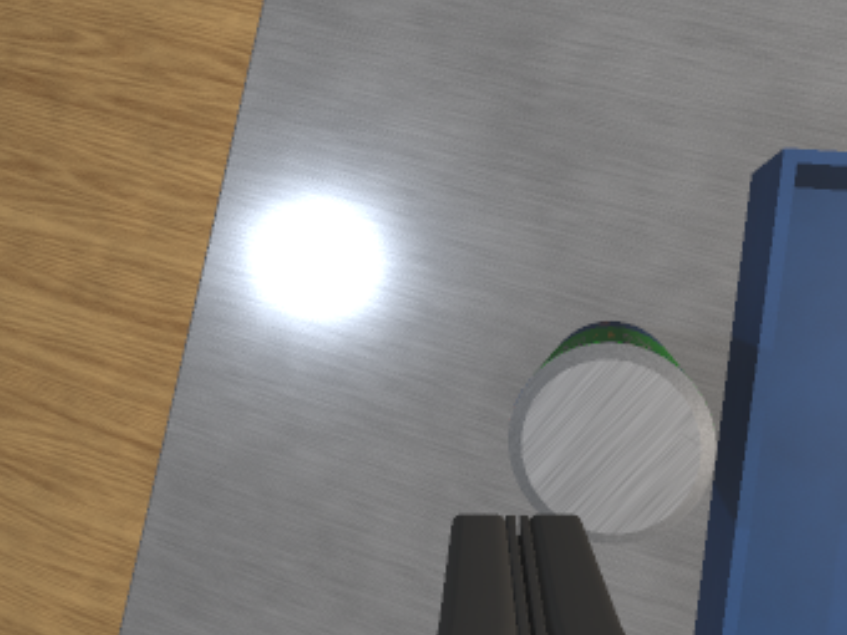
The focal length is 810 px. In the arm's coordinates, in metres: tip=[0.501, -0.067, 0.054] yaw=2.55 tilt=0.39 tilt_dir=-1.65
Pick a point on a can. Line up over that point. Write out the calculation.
Can: pixel (614, 434)
Where the gripper would land: (548, 470)
Offset right in the picture ≈ 0.016 m
Offset up in the picture ≈ 0.010 m
Picture right, in the arm's axes = (cos(yaw), sin(yaw)) = (cos(2.55), sin(2.55)) = (-0.830, 0.558)
Picture up, in the arm's axes = (-sin(yaw), cos(yaw)) = (-0.558, -0.830)
Move = offset right · picture right + offset up · picture up = 0.016 · (-0.830, 0.558) + 0.010 · (-0.558, -0.830) = (-0.019, 0.001) m
Target = tip + move = (0.501, -0.067) + (-0.019, 0.001) = (0.482, -0.066) m
Distance to move = √((-0.019)² + 0.001²) = 0.019 m
Lined up before moving (within 0.02 m)? 0.019 < 0.02, so yes
